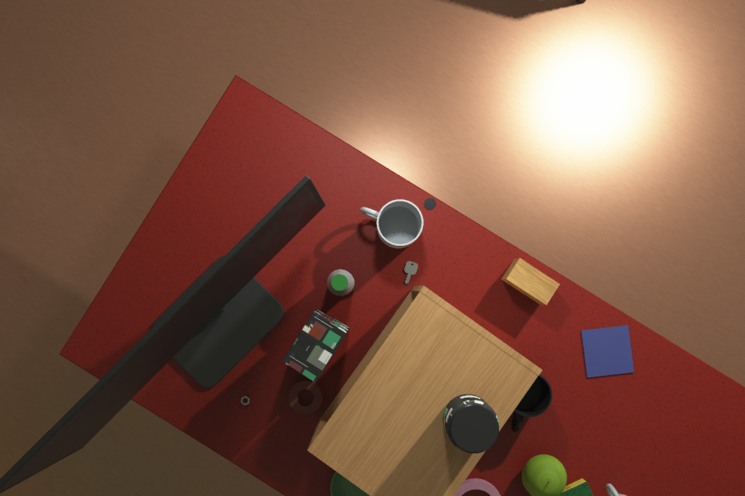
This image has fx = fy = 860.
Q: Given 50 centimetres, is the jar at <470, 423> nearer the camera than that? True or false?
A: false
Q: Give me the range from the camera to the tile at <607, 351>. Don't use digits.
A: one hundred sixty-five centimetres
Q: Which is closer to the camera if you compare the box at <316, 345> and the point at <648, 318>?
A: the box at <316, 345>
